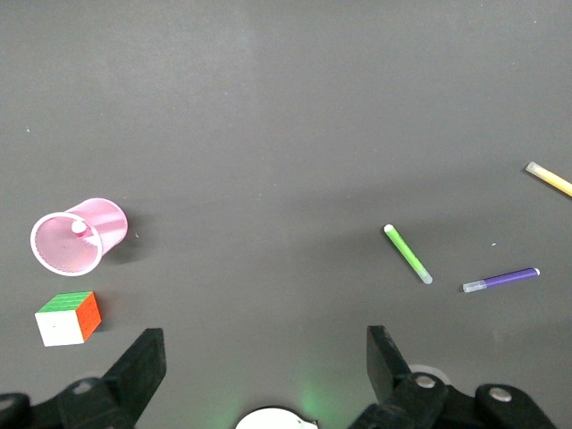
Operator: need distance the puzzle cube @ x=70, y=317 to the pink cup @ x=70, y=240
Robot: 12 cm.
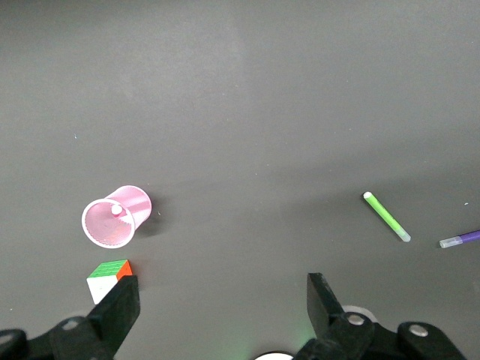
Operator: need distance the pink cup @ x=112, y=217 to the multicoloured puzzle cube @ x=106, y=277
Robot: 12 cm.
